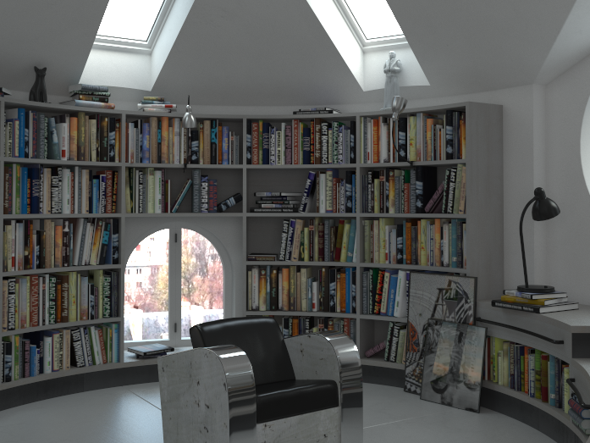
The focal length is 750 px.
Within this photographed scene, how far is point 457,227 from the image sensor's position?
17.2 feet

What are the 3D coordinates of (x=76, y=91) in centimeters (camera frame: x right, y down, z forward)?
(-159, -95, 549)

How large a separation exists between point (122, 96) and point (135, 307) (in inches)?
1031

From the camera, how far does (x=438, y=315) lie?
526 centimetres

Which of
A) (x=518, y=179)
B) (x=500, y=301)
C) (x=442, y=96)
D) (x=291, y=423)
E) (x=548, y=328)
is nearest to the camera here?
(x=291, y=423)

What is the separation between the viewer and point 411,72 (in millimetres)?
5685

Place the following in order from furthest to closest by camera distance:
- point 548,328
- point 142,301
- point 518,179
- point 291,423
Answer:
1. point 142,301
2. point 518,179
3. point 548,328
4. point 291,423

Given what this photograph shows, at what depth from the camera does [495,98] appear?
532 centimetres

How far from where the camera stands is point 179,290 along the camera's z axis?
6.29 m

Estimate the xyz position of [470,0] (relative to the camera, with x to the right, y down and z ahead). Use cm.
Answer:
(109, -137, 457)

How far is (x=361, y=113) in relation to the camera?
569cm

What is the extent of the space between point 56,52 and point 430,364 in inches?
134

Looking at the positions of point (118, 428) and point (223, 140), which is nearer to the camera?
point (118, 428)

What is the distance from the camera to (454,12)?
15.6 ft

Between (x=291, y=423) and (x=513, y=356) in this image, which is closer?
(x=291, y=423)

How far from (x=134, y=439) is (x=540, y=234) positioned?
2.93 metres

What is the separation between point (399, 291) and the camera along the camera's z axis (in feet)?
18.3

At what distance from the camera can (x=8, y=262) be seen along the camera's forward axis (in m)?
5.07

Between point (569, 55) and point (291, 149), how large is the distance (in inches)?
86.8

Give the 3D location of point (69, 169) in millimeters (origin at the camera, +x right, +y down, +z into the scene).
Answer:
(-1629, -376, 5469)

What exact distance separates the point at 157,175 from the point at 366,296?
6.10ft

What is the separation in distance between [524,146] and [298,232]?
1850 mm

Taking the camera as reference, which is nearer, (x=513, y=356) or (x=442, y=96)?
(x=513, y=356)
